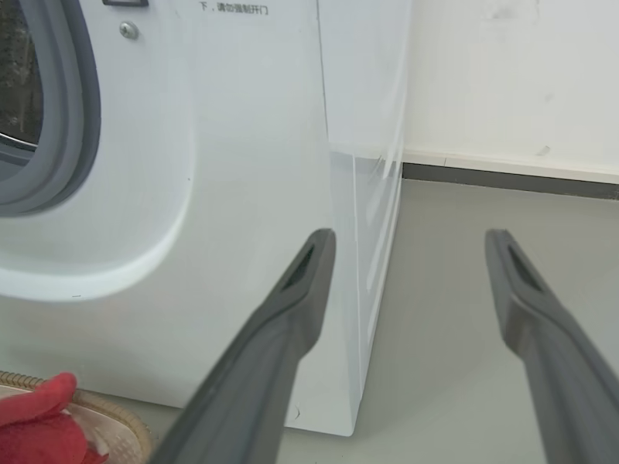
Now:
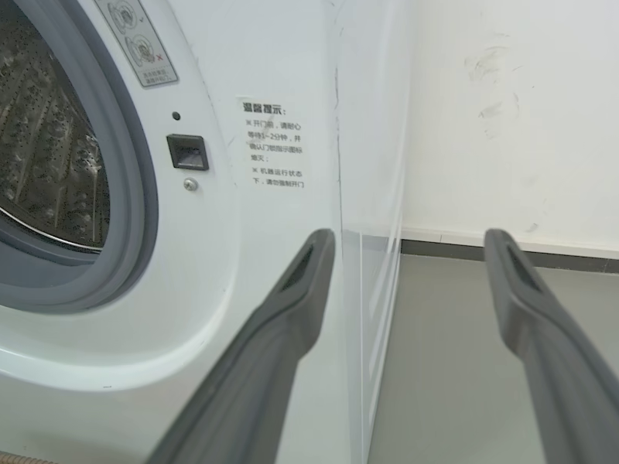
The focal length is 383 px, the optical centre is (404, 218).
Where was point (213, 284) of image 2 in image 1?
[173, 172]
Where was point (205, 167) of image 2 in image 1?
[143, 2]
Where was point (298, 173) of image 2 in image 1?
out of view
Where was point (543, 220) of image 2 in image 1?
[556, 142]
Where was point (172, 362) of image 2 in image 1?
[139, 267]
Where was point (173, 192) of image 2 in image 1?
[109, 45]
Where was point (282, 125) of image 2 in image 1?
out of view
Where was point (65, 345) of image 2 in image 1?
[25, 252]
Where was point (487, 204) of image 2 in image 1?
[497, 122]
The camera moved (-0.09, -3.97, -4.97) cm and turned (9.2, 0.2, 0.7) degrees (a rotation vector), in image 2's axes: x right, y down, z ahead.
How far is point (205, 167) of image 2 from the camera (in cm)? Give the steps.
Match in image 1: (143, 2)
Lens distortion: too large to triangulate
Estimated depth ≈ 24.1 cm
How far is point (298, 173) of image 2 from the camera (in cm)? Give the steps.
Match in image 1: out of view, so can't triangulate
Estimated depth ≈ 21.7 cm
